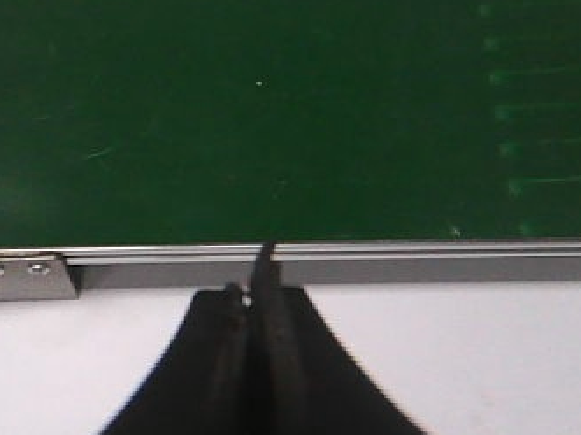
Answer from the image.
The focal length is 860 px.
- The point at (362, 206) — depth, in millimetres? Leave out the unit.
= 312
- Of the point at (227, 427) and the point at (499, 232), which is a longer way from the camera?
= point at (499, 232)
- Find the real distance, not the image one, between the point at (357, 18) and the point at (195, 356). Measure in millimetres. Leave out the unit.
= 257
- What distance is the point at (58, 106) from the camera at, in millimetres? Leave out the unit.
= 309
- In this image, is the point at (195, 356) over 70 mm away from the camera? True or false?
= true
